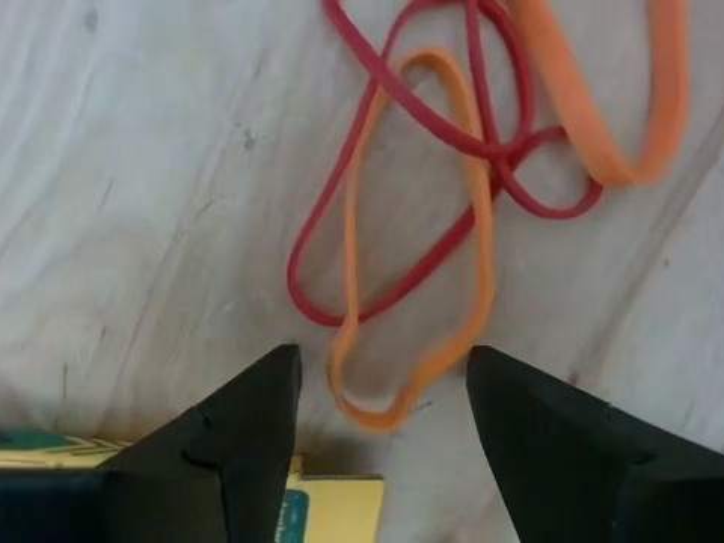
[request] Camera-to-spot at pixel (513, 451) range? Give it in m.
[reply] 0.085 m.
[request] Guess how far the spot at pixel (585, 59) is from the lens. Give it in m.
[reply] 0.100 m.
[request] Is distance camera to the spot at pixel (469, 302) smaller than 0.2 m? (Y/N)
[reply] Y.
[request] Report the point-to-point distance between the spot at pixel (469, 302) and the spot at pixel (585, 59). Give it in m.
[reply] 0.055 m.
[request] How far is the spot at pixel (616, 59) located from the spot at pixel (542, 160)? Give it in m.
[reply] 0.024 m.
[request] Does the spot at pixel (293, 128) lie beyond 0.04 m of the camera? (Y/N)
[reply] Y.
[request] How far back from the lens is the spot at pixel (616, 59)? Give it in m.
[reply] 0.100 m.
